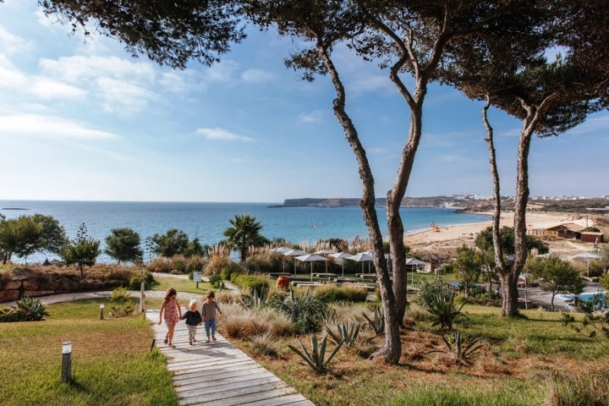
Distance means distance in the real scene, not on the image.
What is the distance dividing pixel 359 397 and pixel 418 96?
546 centimetres

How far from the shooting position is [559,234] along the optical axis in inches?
2098

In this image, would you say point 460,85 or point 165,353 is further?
point 460,85

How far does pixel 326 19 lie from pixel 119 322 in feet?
29.8

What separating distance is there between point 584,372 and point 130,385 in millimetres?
5828

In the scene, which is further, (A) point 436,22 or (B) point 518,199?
(B) point 518,199

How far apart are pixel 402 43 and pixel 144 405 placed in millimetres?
7379

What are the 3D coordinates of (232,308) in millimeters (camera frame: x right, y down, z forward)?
(-1962, 2857, 9367)

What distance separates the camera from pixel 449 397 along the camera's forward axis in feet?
11.7

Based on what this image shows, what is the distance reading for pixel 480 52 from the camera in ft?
27.6

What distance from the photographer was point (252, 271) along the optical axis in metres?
21.5

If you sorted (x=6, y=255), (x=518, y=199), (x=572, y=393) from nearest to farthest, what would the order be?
(x=572, y=393) < (x=518, y=199) < (x=6, y=255)

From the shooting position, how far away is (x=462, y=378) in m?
5.03

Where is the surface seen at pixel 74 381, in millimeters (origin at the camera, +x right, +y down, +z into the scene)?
(-3087, 2396, 4625)

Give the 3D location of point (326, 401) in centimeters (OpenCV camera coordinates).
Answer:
(28, 247, 430)

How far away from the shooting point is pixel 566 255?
33.2 meters

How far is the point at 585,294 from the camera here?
1838cm

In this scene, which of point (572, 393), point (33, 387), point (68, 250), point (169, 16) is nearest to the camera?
point (572, 393)

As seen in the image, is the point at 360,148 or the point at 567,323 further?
the point at 567,323

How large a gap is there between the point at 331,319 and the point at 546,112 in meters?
9.58

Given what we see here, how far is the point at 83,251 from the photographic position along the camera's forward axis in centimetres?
1769

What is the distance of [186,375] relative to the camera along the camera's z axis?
200 inches

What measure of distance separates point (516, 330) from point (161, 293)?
560 inches
